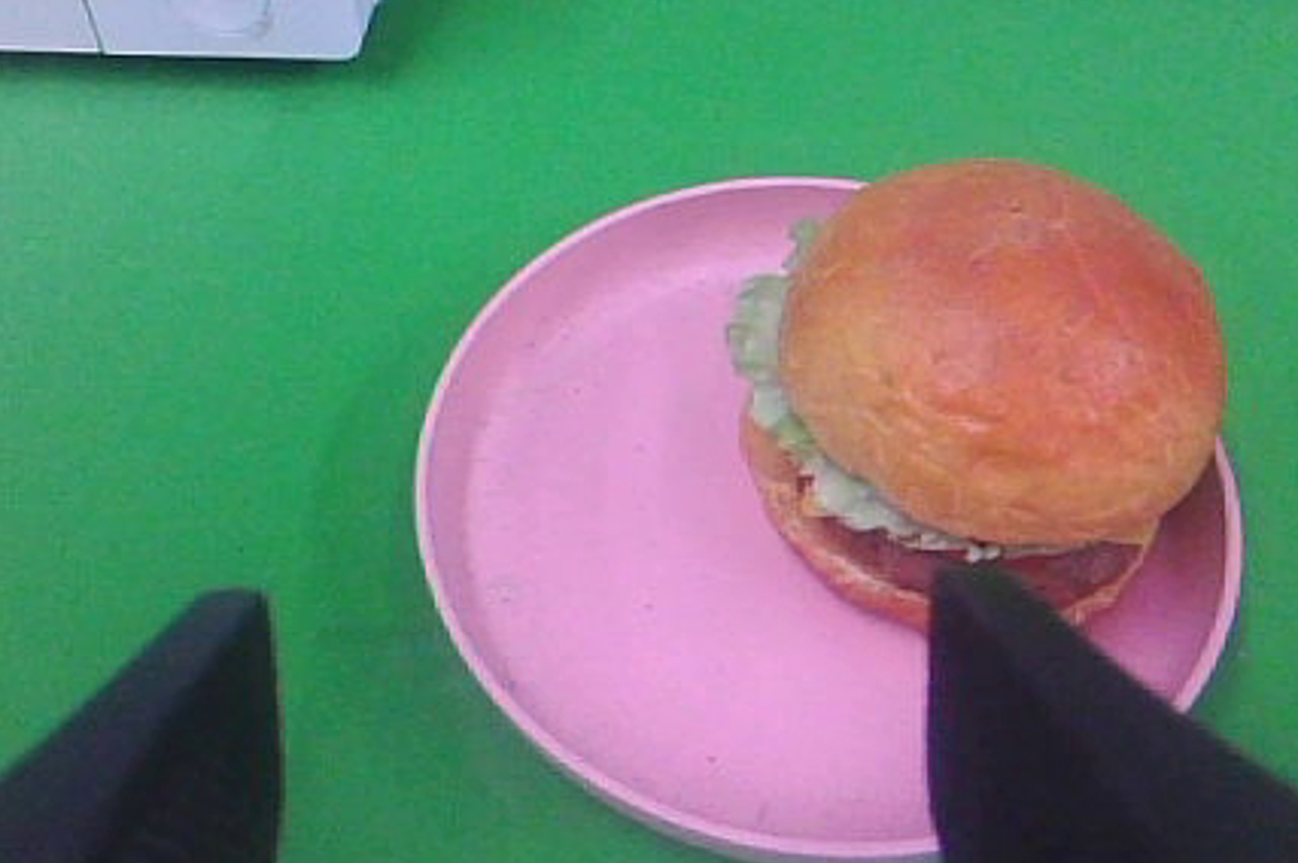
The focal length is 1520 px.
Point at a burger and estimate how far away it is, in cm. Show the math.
Location: (992, 372)
Edges: (748, 401), (1225, 382)
Apparent size = sqrt((1225 - 748)^2 + (401 - 382)^2) = 477 px
Physical size: about 10.9 cm
Depth = focal length * physical size / apparent size = 1520 * 10.9 / 477 = 34.7 cm
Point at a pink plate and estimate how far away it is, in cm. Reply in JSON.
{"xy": [585, 527], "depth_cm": 41.5}
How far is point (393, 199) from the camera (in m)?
0.50
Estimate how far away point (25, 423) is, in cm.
43.6
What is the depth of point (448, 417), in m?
0.43
